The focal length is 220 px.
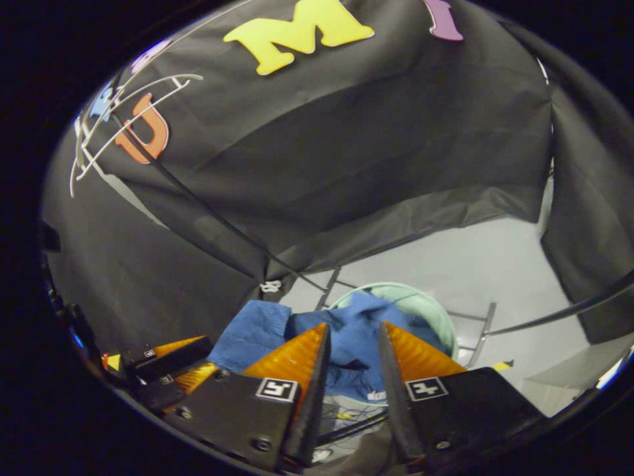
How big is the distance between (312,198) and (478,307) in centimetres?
91.8

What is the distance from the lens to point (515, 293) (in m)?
0.602

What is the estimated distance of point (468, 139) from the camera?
0.572 m

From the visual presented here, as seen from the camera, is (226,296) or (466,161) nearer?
(466,161)

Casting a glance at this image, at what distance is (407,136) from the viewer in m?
0.602

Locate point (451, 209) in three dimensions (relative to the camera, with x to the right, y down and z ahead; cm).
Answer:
(70.3, -17.7, 94.4)

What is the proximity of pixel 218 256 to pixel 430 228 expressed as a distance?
1.079 metres

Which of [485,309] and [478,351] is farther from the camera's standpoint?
[485,309]

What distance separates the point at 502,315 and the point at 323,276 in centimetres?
103.0

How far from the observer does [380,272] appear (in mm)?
1122

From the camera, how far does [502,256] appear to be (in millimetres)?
740

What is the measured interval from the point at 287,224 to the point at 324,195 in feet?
0.749

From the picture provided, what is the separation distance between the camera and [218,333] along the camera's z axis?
3.070ft

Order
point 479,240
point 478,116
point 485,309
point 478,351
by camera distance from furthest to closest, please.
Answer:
1. point 479,240
2. point 485,309
3. point 478,351
4. point 478,116

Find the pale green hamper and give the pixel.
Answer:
(424, 311)

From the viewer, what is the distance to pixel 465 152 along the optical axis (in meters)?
0.624

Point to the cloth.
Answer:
(352, 336)

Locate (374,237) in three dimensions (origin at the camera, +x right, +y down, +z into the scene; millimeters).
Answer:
(315, -7, 1123)

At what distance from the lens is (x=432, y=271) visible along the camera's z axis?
3.130 ft
